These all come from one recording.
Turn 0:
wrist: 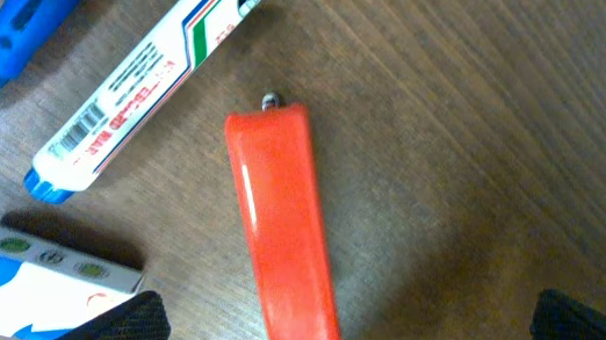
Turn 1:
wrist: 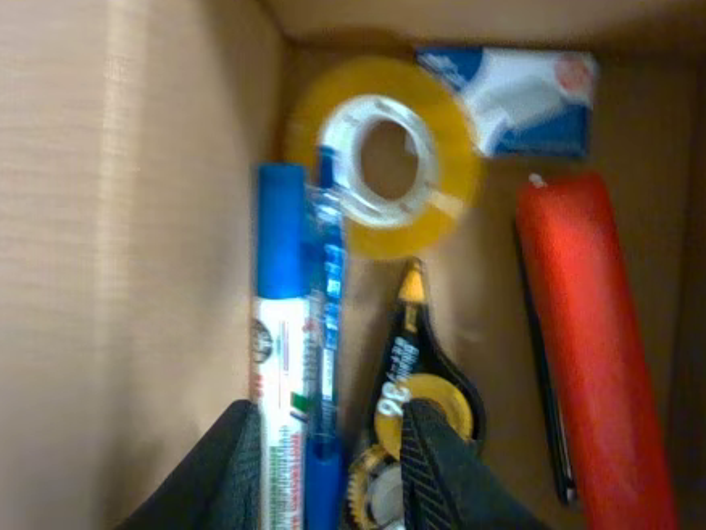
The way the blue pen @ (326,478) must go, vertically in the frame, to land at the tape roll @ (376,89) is up.
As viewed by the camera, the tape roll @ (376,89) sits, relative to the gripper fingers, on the right.
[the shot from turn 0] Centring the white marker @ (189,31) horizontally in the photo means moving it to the right.
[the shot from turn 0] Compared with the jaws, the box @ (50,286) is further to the left in the image.
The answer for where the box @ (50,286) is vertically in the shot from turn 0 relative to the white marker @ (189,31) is down.
